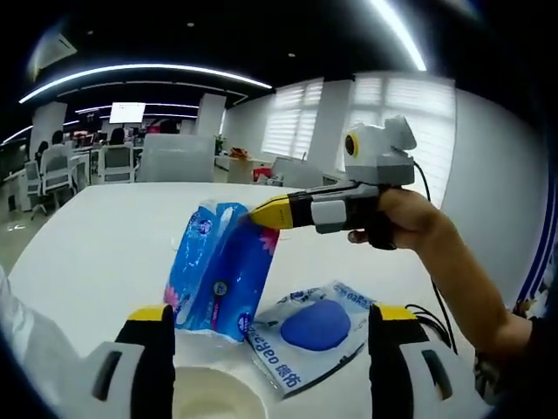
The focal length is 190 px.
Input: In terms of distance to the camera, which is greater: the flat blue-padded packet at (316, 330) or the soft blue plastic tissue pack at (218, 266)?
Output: The flat blue-padded packet is farther.
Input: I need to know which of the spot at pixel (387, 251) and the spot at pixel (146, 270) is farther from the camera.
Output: Looks like the spot at pixel (387, 251).
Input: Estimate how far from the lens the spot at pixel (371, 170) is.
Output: Somewhere near 153mm.
